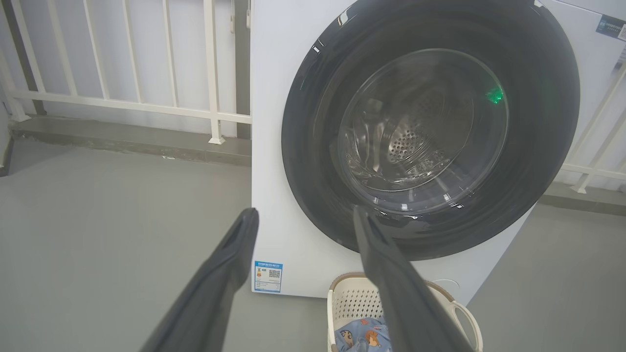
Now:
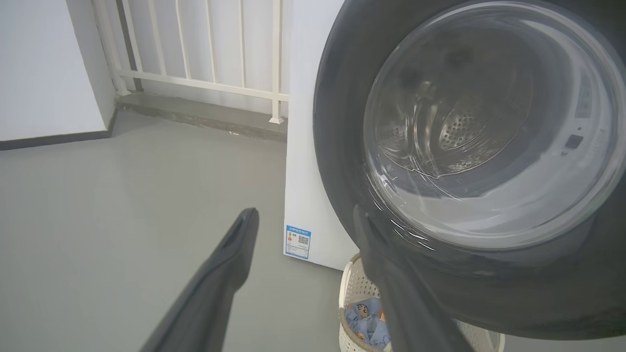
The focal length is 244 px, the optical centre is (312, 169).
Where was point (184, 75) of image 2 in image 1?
[100, 95]
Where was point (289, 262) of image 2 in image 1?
[261, 298]
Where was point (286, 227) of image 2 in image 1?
[255, 262]
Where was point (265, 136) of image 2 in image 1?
[207, 158]
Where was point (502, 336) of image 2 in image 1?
[479, 331]
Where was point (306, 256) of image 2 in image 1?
[278, 290]
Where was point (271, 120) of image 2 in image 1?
[211, 141]
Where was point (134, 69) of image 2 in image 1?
[33, 90]
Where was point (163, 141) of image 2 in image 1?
[78, 174]
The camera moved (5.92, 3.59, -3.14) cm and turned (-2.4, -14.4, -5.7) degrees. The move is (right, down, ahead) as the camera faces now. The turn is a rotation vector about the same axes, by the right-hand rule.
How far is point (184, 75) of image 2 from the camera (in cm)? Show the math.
In image 1: (100, 95)
Lens distortion: too large to triangulate
Depth ≈ 132.6 cm
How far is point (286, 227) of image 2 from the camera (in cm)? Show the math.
In image 1: (255, 262)
Lens distortion: small
Corrected for the turn = (255, 262) rotated by (2.4, 14.4, 5.7) degrees = (310, 245)
Disparity in x = 310 - 286 = 24 px
Pixels from centre = 310 - 312 = -2 px
Depth = (focal length · move right - pixels from centre · move ahead) / disparity = (244 · 5.92 - (-2) · (-3.14)) / 24 = (1444.48 - 6.28) / 24 = 1438.2 / 24 = 59.9 cm
